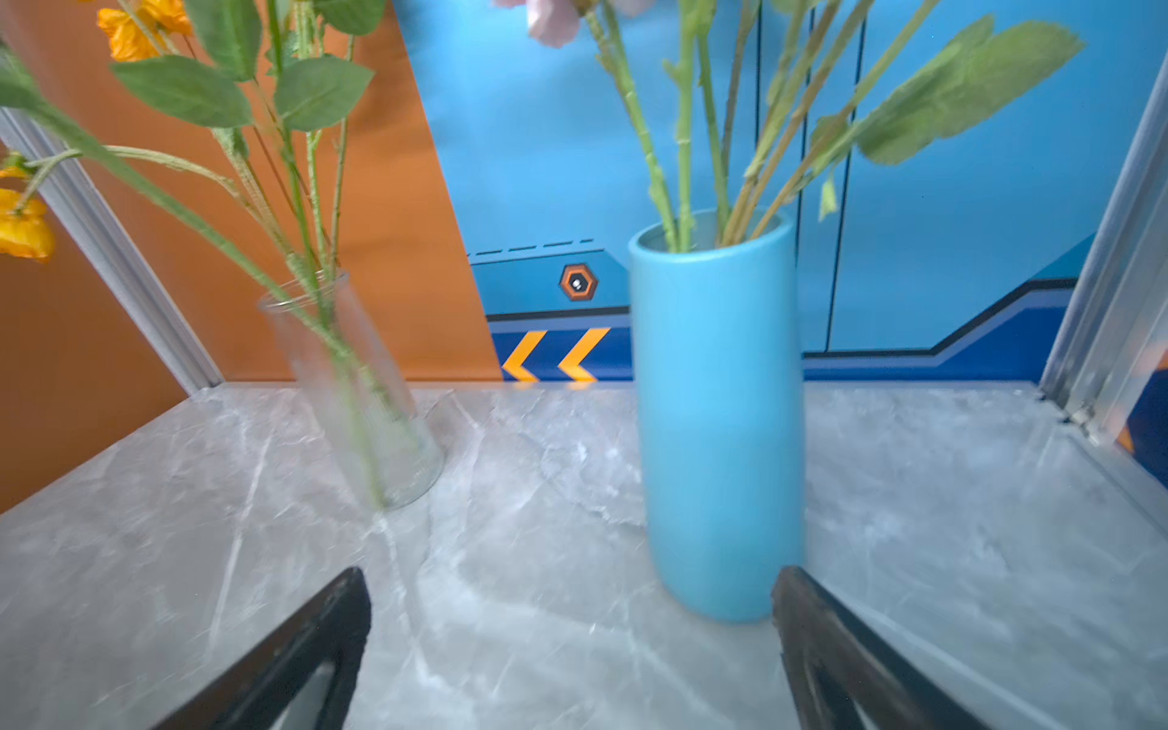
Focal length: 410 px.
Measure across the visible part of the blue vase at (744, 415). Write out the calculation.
Actual size ≈ 8.1 cm
Endpoints: (639, 422), (802, 412)
Apparent size = √((802 − 639)² + (422 − 412)²) = 163 px
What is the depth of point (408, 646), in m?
0.28
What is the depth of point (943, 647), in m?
0.22
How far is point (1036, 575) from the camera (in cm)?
24.0
